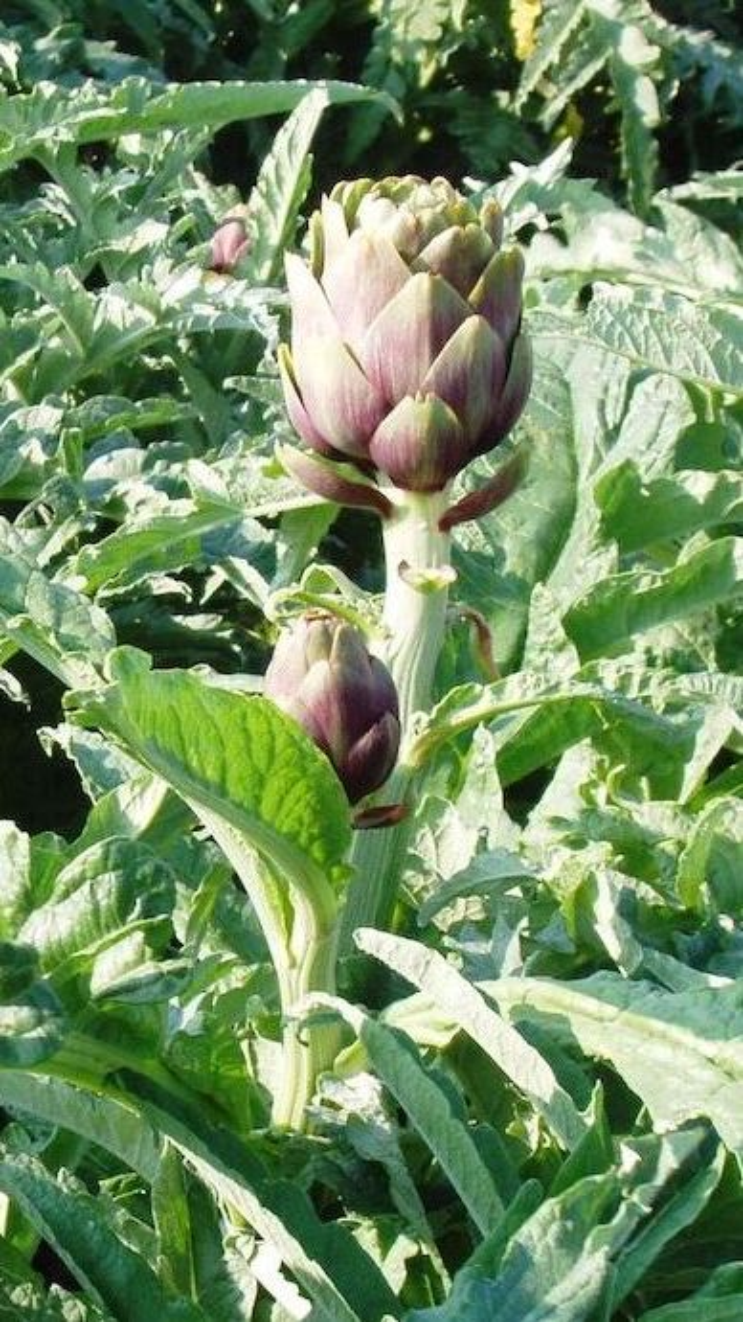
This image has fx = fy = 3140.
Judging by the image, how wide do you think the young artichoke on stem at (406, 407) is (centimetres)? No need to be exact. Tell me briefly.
Somewhere near 9 cm.
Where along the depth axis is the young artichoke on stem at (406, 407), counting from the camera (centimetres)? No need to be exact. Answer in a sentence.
It's 112 cm away.
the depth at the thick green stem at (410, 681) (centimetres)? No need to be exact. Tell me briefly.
115 cm.
